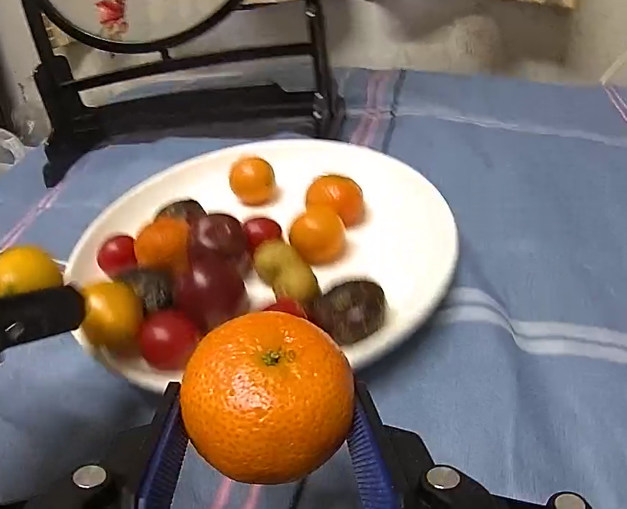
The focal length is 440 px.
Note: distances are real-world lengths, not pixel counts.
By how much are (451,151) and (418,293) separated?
23.3cm

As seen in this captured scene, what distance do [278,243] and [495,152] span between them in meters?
0.26

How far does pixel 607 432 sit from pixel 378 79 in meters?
0.53

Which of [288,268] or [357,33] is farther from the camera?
[357,33]

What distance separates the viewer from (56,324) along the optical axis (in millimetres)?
139

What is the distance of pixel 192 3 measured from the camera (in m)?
0.40

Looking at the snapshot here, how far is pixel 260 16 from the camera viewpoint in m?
0.99

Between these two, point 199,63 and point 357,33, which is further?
point 357,33

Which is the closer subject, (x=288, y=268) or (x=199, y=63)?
(x=288, y=268)

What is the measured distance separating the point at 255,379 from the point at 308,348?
1.6 centimetres

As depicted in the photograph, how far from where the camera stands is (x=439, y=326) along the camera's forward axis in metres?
0.24

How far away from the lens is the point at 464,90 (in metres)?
0.54

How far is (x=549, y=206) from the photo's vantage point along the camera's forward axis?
0.33m

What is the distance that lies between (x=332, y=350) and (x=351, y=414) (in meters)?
0.02

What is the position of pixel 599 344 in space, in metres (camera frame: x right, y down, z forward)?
(0.170, 0.049, 0.216)

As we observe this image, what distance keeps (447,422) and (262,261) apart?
0.14m

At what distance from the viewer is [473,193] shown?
35.2 cm

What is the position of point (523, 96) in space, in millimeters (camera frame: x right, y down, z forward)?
(285, -214, 518)

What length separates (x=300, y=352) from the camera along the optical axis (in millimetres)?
104

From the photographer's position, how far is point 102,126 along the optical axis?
19.72 inches

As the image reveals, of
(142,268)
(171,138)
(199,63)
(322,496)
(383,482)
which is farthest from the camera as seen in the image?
(171,138)

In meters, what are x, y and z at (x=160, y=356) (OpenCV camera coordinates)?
(-0.077, 0.052, 0.211)

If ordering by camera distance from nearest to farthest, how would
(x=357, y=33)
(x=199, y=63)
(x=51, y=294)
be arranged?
(x=51, y=294), (x=199, y=63), (x=357, y=33)
